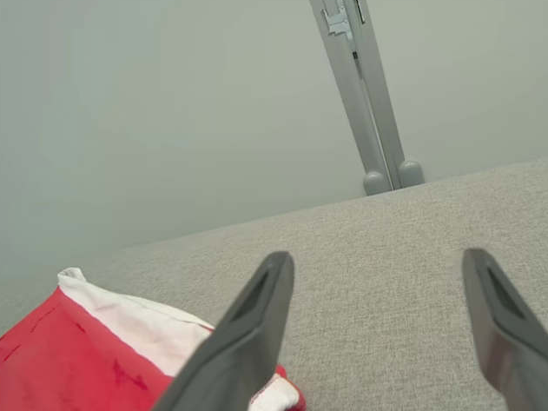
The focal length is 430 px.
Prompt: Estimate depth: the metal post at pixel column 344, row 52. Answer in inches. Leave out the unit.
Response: 24.0

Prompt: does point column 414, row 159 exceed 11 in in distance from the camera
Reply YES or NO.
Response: YES

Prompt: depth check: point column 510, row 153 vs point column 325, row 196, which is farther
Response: point column 325, row 196

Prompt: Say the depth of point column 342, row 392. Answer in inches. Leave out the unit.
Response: 8.1

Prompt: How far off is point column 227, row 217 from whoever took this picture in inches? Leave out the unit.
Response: 30.8

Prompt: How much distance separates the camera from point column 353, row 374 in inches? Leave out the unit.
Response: 8.3

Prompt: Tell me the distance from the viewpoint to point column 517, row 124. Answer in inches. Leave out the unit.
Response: 23.2

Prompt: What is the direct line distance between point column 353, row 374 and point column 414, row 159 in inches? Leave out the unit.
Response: 19.9

